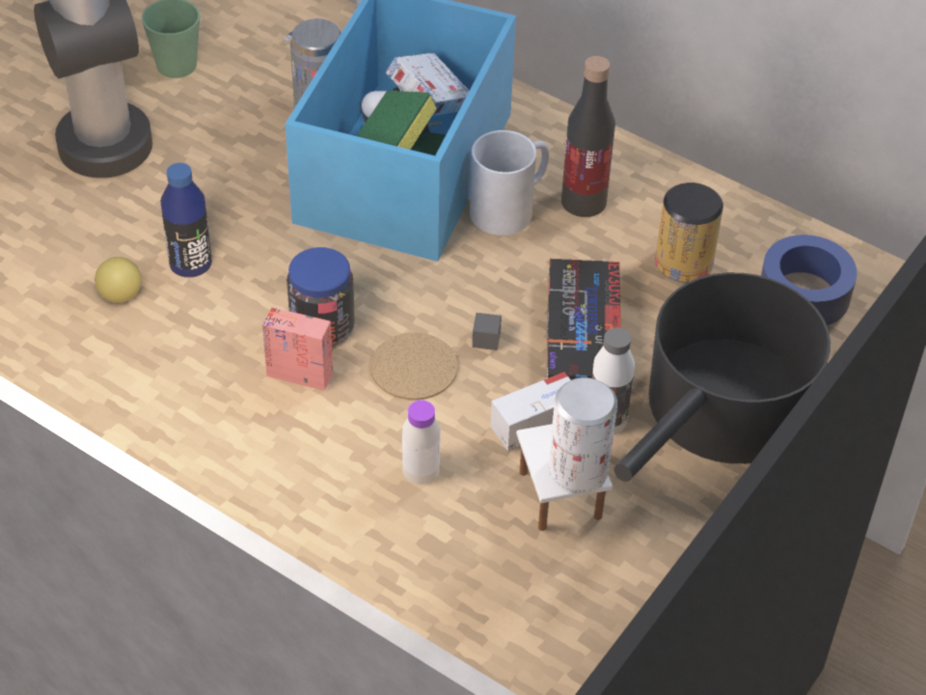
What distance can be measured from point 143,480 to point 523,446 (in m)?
0.52

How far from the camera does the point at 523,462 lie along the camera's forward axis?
207.9 cm

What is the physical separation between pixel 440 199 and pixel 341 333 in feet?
0.68

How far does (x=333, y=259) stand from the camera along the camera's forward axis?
217.6 cm

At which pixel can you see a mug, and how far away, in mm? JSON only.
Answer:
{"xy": [504, 180], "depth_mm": 2284}

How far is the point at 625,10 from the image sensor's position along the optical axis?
2770mm

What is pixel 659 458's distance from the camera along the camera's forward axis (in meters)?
2.12

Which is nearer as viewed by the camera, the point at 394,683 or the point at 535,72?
the point at 394,683

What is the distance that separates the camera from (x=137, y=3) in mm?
2657

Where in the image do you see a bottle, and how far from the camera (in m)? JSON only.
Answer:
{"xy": [616, 371], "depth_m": 2.058}

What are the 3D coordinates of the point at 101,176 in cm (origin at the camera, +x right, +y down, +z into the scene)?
(-47.4, -22.5, 240.2)

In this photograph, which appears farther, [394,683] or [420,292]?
[420,292]

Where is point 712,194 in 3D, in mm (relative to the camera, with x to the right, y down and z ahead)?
(307, -188, 2255)

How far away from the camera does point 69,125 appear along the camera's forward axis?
7.959ft

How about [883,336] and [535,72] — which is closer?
[883,336]

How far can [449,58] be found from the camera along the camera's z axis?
246.4 cm

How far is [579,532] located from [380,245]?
50.3cm

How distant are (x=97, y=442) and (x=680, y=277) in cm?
88.0

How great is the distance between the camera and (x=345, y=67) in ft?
7.81
